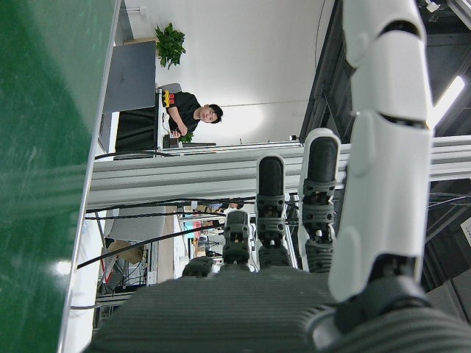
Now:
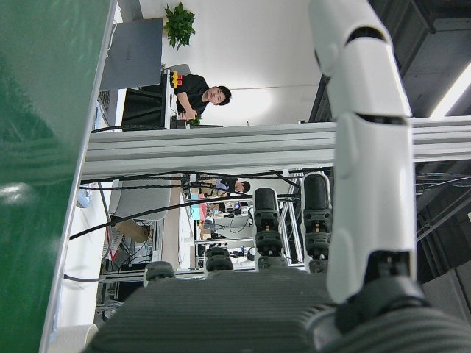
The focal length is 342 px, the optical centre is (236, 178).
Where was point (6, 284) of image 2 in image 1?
[17, 336]
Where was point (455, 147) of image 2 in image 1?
[452, 167]
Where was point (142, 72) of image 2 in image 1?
[136, 95]
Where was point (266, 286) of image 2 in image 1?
on the gripper
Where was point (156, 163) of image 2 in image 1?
[157, 191]
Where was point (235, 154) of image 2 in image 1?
[236, 179]
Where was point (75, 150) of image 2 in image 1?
[80, 187]
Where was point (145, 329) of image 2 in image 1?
on the gripper
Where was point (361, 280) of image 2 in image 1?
on the gripper
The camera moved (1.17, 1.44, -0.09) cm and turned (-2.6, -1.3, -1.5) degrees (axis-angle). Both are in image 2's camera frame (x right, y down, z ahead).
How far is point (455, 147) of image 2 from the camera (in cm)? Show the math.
In image 1: (452, 167)
Lens distortion: small
With the camera's turn undone = (452, 167) rotated by (2.6, 1.3, 1.5) degrees = (464, 157)
Shift in y = 157 - 147 = 10 px
Pixels from centre = 157 - 178 = -21 px
Depth = (focal length · move down - pixels from centre · move ahead) / shift = (342 · 1.44 - (-21) · (-0.09)) / 10 = (492.48 - 1.89) / 10 = 490.59 / 10 = 49.1 cm
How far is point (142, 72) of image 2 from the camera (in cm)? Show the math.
In image 1: (136, 95)
Lens distortion: small
With the camera's turn undone = (136, 95) rotated by (2.6, 1.3, 1.5) degrees = (146, 76)
Shift in x = 146 - 142 = 4 px, too small to triangulate
Depth ≈ 112.0 cm
